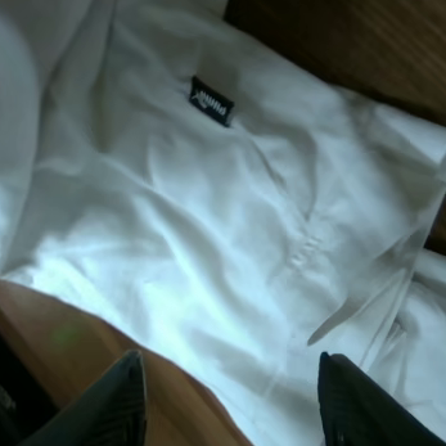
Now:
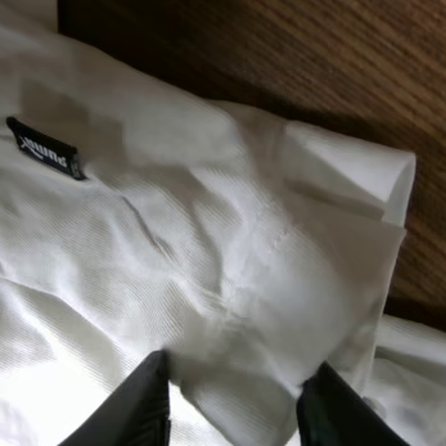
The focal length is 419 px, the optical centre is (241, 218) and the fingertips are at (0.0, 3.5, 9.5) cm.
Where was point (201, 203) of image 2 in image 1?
[313, 152]
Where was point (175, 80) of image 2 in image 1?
[306, 66]
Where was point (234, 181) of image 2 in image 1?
[336, 140]
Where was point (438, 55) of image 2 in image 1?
out of view
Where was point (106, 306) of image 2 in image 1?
[226, 218]
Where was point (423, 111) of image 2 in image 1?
out of view
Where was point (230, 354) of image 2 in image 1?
[305, 266]
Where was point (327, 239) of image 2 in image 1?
[391, 187]
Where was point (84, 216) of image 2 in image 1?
[221, 152]
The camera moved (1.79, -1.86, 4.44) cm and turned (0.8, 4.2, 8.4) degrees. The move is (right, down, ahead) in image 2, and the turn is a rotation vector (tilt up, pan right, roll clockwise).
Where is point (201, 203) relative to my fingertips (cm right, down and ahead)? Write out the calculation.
Match in image 1: (313, 152)
Lens distortion: small
Corrected for the turn = (313, 152) rotated by (-0.8, -4.2, -8.4) degrees = (272, 151)
Parallax in x = 272 - 201 = 71 px
Pixels from centre = 272 - 241 = 31 px
Depth = (focal length * move right - pixels from centre * move ahead) / parallax = (419 * 1.79 - 31 * 4.44) / 71 = (750.01 - 137.64) / 71 = 612.37 / 71 = 8.6 cm
Right of the camera = (x - centre x) * depth / focal length = (201 - 241) * 8.6 / 419 = -0.8 cm
Down from the camera = (y - centre y) * depth / focal length = (203 - 218) * 8.6 / 419 = -0.3 cm
From the fingertips = (right, down, depth) - fingertips = (-0.8, -0.3, 8.6) - (0.0, 3.5, 9.5) = (-0.8, -3.8, -0.9) cm
Is that point where the fingertips would close? no
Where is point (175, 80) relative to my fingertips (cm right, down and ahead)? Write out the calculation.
Match in image 1: (306, 66)
Lens distortion: small
Corrected for the turn = (306, 66) rotated by (-0.8, -4.2, -8.4) degrees = (253, 68)
Parallax in x = 253 - 175 = 78 px
Pixels from centre = 253 - 241 = 12 px
Depth = (focal length * move right - pixels from centre * move ahead) / parallax = (419 * 1.79 - 12 * 4.44) / 78 = (750.01 - 53.28) / 78 = 696.73 / 78 = 8.9 cm
Right of the camera = (x - centre x) * depth / focal length = (175 - 241) * 8.9 / 419 = -1.4 cm
Down from the camera = (y - centre y) * depth / focal length = (80 - 218) * 8.9 / 419 = -2.9 cm
From the fingertips = (right, down, depth) - fingertips = (-1.4, -2.9, 8.9) - (0.0, 3.5, 9.5) = (-1.4, -6.4, -0.6) cm
Is that point where the fingertips would close? no
